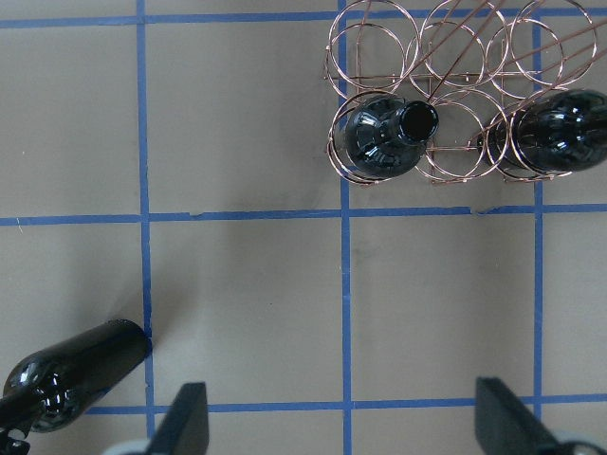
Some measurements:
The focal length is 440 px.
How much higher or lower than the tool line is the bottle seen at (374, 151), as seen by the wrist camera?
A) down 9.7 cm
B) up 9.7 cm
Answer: B
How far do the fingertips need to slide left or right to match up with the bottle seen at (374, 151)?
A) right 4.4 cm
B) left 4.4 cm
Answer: A
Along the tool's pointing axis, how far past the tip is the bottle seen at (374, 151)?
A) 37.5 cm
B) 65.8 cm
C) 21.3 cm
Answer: C
